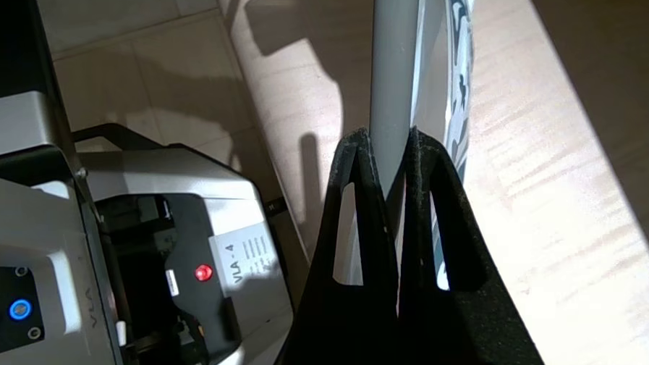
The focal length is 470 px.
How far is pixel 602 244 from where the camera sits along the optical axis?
30.2 cm

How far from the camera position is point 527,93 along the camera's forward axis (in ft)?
1.040

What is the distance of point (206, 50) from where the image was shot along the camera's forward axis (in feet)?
3.623

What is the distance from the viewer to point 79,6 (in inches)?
43.62

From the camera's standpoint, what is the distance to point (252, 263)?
2.563ft

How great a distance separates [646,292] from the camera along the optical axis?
298mm

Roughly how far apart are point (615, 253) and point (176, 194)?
66.2cm

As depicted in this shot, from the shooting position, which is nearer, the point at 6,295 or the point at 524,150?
the point at 524,150

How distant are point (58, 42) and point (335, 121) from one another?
3.421 ft

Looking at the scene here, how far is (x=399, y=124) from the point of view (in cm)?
10.9

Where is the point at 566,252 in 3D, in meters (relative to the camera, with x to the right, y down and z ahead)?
(0.158, 0.045, 0.299)

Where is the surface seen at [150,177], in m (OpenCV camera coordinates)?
(-0.287, -0.009, 0.794)

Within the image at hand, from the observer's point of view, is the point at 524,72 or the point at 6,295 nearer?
the point at 524,72

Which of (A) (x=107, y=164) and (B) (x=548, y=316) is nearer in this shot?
(B) (x=548, y=316)

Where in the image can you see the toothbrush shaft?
(397,6)

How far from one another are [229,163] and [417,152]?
38.47 inches

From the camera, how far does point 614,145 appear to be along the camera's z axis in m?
0.315

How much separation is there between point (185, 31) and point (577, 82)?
980mm
